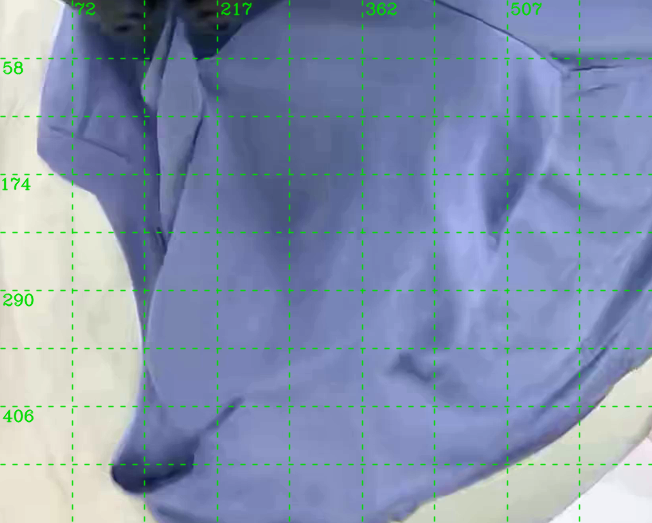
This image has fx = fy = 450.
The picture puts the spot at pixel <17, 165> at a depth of 12.5 cm.
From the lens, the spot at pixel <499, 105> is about 20.3 cm away.
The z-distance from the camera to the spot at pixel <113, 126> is 13.4 cm.
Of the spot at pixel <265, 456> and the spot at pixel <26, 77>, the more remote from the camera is the spot at pixel <265, 456>.
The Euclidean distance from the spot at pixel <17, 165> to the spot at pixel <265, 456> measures 21.3 cm.
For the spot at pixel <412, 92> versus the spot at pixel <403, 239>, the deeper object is the spot at pixel <403, 239>.
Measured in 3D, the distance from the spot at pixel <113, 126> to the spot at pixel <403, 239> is 13.8 cm.
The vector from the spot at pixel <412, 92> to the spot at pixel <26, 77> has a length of 14.6 cm.
